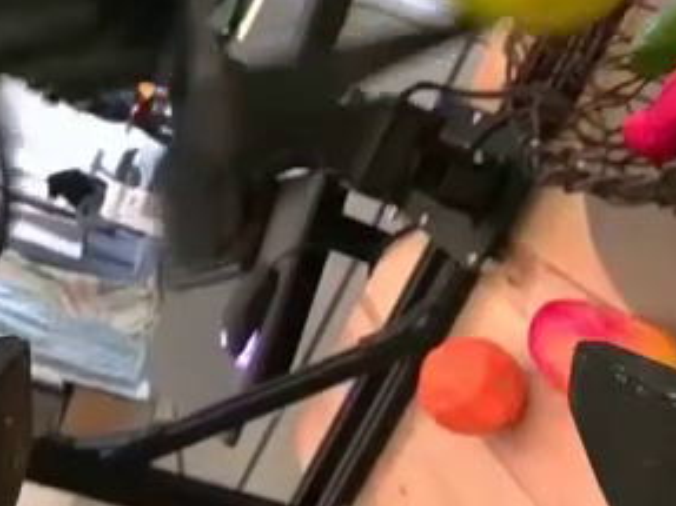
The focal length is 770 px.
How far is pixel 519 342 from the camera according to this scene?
600mm

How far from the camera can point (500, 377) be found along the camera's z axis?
554 millimetres

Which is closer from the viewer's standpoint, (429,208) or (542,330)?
(542,330)

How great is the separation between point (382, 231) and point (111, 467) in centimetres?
39.0

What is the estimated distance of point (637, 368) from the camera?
0.100m

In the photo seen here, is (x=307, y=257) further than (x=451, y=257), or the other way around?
(x=307, y=257)

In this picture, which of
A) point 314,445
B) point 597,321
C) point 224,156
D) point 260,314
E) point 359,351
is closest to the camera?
point 224,156

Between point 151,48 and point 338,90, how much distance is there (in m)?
0.056

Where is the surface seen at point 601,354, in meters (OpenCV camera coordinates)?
(0.035, 0.013, 0.107)

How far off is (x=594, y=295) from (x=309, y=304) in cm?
43.3

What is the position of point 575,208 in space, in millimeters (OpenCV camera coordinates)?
(176, -34, 598)

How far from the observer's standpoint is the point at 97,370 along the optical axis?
481.8 centimetres

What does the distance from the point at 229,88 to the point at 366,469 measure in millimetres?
573

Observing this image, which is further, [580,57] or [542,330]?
[580,57]

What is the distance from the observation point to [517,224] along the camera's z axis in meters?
0.657

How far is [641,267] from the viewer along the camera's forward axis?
0.519 metres

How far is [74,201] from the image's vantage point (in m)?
4.764

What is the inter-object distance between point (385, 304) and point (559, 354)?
12.95 inches

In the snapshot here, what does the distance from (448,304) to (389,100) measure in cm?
18.9

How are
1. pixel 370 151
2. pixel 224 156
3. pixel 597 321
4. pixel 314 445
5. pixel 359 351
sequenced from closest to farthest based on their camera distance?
pixel 224 156 < pixel 597 321 < pixel 370 151 < pixel 359 351 < pixel 314 445

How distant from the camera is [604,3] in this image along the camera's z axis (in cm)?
19.7

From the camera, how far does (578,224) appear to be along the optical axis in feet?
1.932

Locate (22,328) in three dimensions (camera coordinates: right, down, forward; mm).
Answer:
(-2049, 491, 4743)
